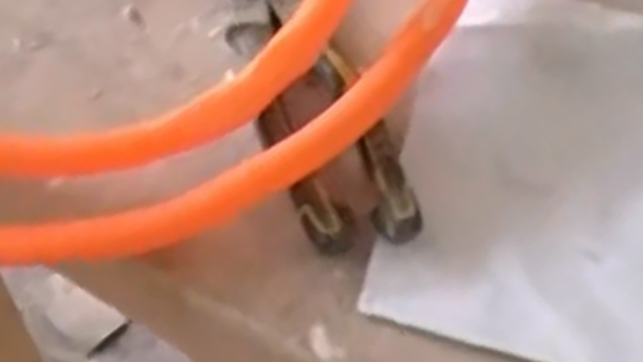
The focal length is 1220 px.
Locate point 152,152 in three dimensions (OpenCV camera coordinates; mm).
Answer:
(-80, -14, 581)

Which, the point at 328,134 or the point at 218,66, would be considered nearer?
the point at 328,134

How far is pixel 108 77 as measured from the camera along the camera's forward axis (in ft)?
2.055

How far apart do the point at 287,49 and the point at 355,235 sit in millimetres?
95

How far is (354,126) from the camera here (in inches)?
22.71

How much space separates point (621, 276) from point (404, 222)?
0.107 metres

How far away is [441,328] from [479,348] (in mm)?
19

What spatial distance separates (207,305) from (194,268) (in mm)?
24

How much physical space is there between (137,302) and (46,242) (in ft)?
0.187

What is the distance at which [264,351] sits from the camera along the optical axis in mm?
576

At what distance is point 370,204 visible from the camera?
0.595 m

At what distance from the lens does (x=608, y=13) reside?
64.6cm

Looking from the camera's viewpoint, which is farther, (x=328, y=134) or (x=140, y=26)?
(x=140, y=26)

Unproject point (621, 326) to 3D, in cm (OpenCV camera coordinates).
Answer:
(13.9, 6.7, 57.3)

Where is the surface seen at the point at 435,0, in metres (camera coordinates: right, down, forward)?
(0.056, -0.088, 0.596)

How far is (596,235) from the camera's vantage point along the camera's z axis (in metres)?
0.596

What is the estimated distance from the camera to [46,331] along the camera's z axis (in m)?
1.359

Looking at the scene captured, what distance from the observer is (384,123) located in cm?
59.6

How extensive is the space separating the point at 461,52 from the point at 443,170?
0.065m

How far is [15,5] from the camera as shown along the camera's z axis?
63.9 centimetres
